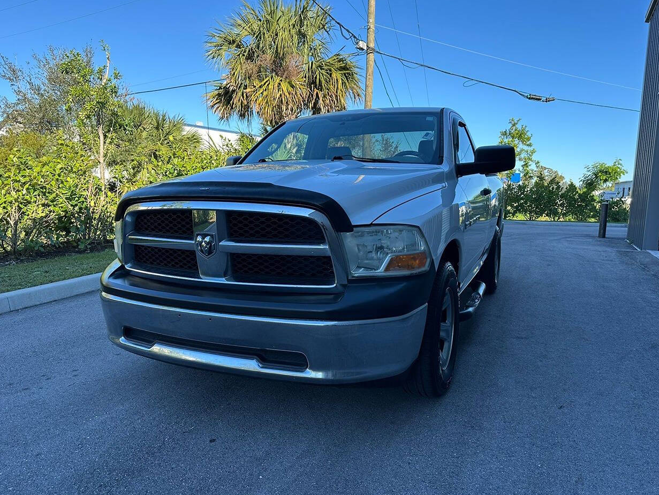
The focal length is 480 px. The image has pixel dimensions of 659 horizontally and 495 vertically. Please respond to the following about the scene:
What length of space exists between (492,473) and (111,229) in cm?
756

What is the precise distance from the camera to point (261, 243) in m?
2.17

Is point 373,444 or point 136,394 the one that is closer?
point 373,444

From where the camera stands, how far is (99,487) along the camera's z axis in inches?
79.8

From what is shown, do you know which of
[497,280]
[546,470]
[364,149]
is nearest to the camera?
[546,470]

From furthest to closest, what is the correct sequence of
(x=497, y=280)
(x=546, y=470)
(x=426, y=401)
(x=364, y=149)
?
(x=497, y=280), (x=364, y=149), (x=426, y=401), (x=546, y=470)

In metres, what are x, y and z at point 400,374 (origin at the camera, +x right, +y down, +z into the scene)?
(0.33, 0.59, 2.22)

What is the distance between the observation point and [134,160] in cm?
904

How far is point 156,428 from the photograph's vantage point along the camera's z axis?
98.4 inches

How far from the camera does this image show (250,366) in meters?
2.17

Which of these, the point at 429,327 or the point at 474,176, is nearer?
the point at 429,327

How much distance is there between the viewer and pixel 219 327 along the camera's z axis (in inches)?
85.3

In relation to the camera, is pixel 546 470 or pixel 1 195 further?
pixel 1 195

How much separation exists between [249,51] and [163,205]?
1253 centimetres

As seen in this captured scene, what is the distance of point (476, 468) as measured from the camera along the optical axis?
2150 mm

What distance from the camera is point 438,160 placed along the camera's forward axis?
10.7 feet

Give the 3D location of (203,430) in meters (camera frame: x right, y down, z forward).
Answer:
(-0.65, 0.95, 2.47)

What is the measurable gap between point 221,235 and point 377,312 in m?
0.80

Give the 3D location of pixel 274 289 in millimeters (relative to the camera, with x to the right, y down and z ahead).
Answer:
(-245, 186, 2142)

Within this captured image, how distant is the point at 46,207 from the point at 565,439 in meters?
7.28

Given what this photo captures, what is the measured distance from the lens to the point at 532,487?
79.6 inches

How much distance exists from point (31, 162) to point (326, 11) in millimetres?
9854

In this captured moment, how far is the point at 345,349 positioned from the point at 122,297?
123 cm
